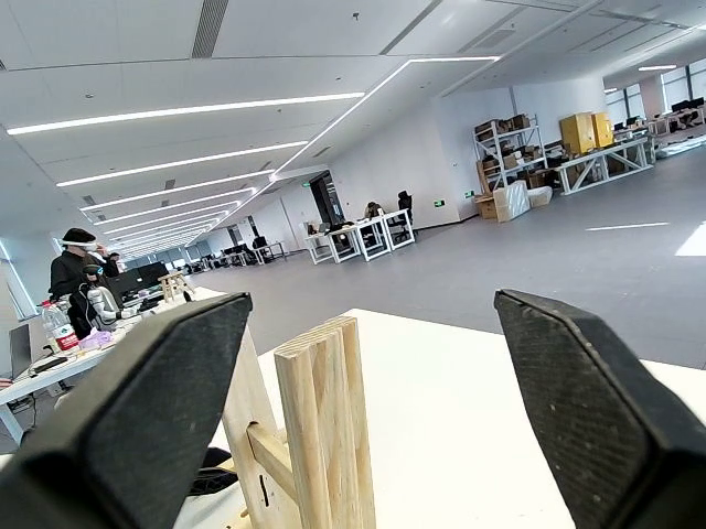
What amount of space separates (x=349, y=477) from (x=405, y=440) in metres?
0.261

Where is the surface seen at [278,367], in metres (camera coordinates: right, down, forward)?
(-0.038, 0.038, 0.146)

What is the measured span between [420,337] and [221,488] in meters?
0.414

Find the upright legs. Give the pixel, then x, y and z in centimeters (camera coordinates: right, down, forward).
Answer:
[321,431], at (-2.1, 7.2, 16.1)

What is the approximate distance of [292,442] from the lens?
15.5 centimetres

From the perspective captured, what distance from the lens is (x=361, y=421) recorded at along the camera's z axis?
0.583 ft

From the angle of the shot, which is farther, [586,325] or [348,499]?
[348,499]

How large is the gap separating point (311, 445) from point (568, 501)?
114 mm

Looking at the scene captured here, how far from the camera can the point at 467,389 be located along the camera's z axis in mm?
471

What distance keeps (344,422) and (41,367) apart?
1927 millimetres

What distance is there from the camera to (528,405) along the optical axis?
8.4cm

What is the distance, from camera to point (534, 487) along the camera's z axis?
30.2 cm

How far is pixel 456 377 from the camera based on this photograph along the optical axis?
0.507 metres

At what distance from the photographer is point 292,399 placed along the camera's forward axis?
14.8 cm

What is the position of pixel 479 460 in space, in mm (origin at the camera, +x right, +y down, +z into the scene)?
(117, 186, 350)

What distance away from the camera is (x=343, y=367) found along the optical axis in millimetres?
164

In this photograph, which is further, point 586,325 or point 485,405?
point 485,405

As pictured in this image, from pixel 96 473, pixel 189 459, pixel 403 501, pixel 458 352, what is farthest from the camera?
pixel 458 352
